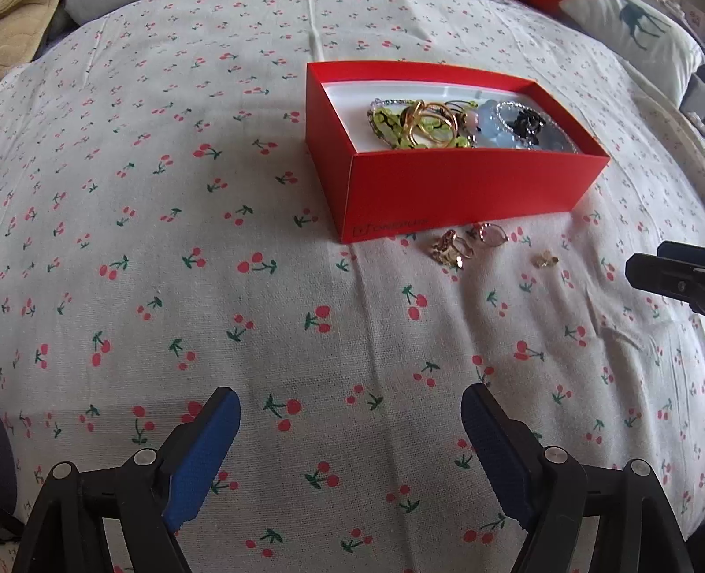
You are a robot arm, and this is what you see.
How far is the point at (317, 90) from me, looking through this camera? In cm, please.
14.0

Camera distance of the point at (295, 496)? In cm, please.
10.6

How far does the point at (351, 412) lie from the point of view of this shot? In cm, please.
12.5

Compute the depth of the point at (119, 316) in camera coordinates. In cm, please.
13.1

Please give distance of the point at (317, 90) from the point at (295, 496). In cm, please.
18.4

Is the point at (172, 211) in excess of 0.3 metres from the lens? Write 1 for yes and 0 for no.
0

